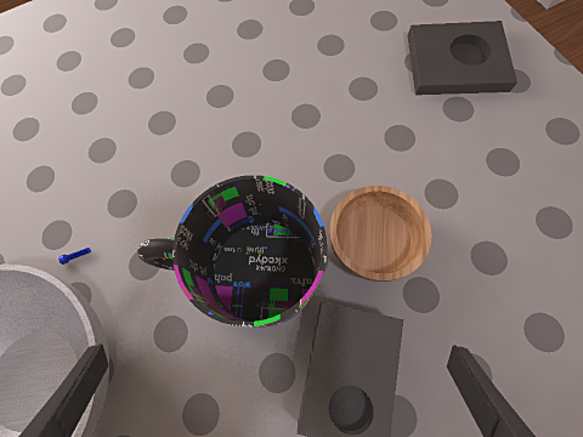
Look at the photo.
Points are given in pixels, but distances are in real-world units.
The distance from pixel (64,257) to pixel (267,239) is 13.4 cm.
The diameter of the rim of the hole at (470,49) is 2.8 cm.
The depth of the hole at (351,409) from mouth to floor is 0.9 cm.
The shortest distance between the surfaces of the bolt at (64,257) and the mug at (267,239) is 6.0 cm.
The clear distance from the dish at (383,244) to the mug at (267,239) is 0.9 cm.
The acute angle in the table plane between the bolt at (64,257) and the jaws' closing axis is 20 degrees.
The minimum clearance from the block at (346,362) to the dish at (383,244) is 1.9 cm.
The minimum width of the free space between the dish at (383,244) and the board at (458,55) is 8.8 cm.
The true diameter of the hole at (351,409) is 2.2 cm.
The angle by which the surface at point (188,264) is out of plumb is 2 degrees.
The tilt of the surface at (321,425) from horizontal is 0 degrees.
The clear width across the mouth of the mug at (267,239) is 6.7 cm.
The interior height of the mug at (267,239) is 6.3 cm.
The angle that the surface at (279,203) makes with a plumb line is 2 degrees.
